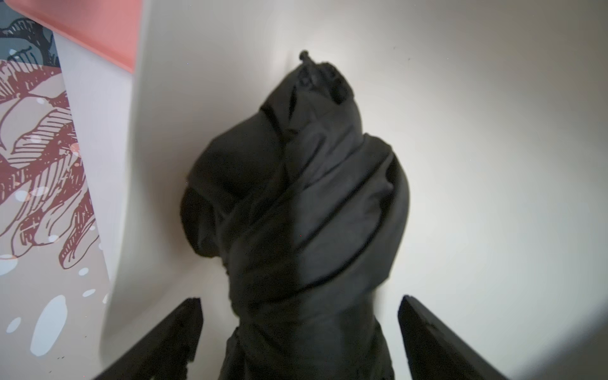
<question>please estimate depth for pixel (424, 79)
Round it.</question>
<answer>about 9 cm</answer>
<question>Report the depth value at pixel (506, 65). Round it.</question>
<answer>about 8 cm</answer>
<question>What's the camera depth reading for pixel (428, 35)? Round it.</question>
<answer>about 9 cm</answer>
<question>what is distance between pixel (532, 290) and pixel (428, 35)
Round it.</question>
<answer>about 11 cm</answer>
